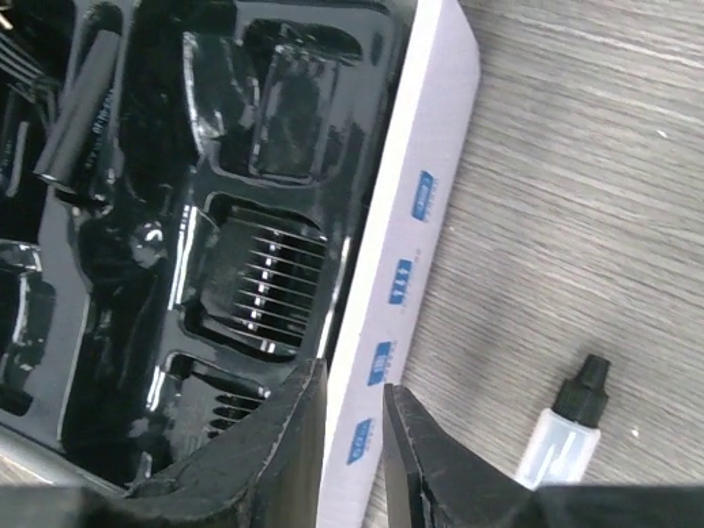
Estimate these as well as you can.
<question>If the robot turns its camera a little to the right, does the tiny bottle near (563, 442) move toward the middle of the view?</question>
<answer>Yes</answer>
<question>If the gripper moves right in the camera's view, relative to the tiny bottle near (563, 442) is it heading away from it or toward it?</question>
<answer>Toward it</answer>
